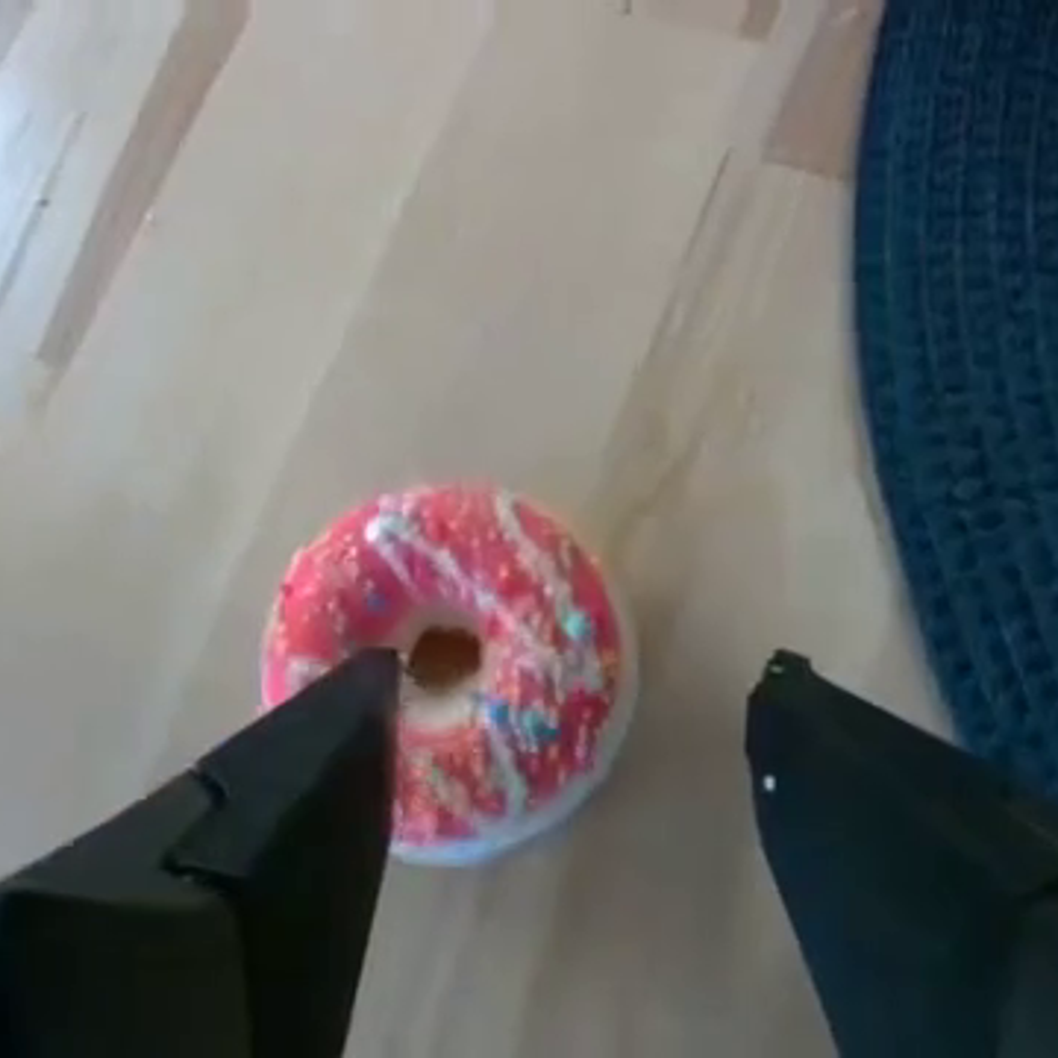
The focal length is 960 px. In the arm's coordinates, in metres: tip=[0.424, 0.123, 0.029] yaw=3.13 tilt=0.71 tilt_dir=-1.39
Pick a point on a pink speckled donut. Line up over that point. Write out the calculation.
Pink speckled donut: pixel (451, 662)
Where the gripper would land: (597, 717)
Error right in the picture ≈ -0.020 m
Error up in the picture ≈ 0.009 m
Picture right, in the arm's axes = (cos(yaw), sin(yaw)) = (cos(3.13), sin(3.13)) = (-1.000, 0.012)
Picture up, in the arm's axes = (-sin(yaw), cos(yaw)) = (-0.012, -1.000)
Move = error right × picture right + error up × picture up = -0.020 × (-1.000, 0.012) + 0.009 × (-0.012, -1.000) = (0.020, -0.009) m
Goal = tip + move = (0.424, 0.123) + (0.020, -0.009) = (0.444, 0.114) m
Distance to move = √(0.020² + (-0.009)²) = 0.022 m
Lined up already (within 0.02 m)? 0.022 ≥ 0.02, so no
